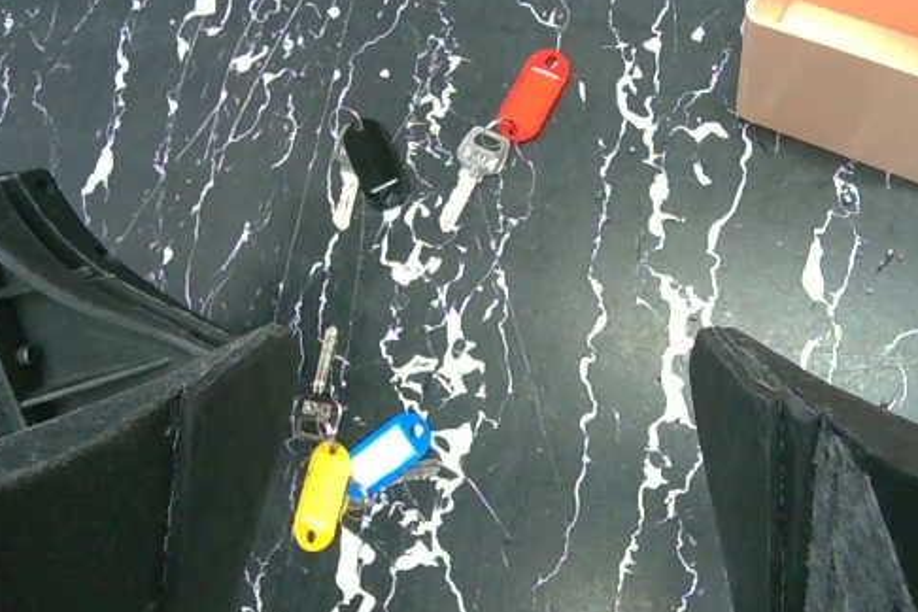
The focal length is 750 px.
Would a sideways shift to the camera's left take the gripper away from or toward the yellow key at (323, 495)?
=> Toward.
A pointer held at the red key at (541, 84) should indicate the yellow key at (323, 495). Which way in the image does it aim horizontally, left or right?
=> Left.
